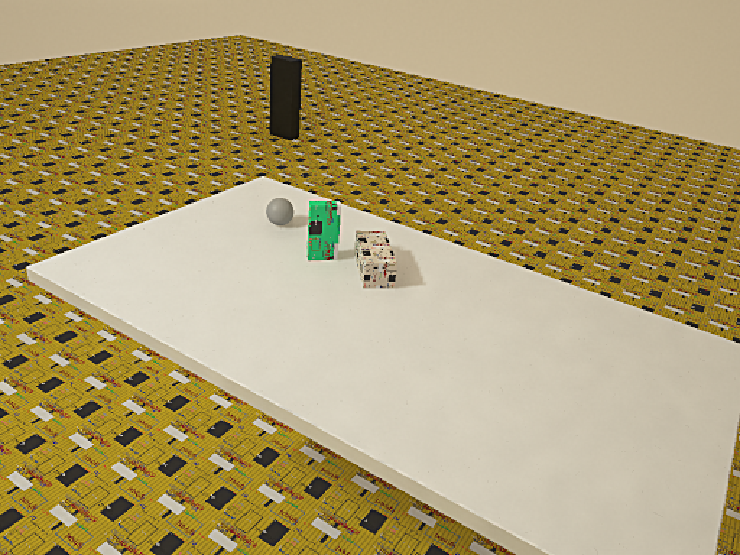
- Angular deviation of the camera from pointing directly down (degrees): 60 degrees
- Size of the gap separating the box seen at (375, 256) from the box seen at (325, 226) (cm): 4 cm
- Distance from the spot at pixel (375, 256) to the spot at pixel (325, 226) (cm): 11 cm
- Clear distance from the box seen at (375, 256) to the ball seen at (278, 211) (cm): 16 cm
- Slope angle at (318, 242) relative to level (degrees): 90 degrees
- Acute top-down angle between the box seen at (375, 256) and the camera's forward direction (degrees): 11 degrees
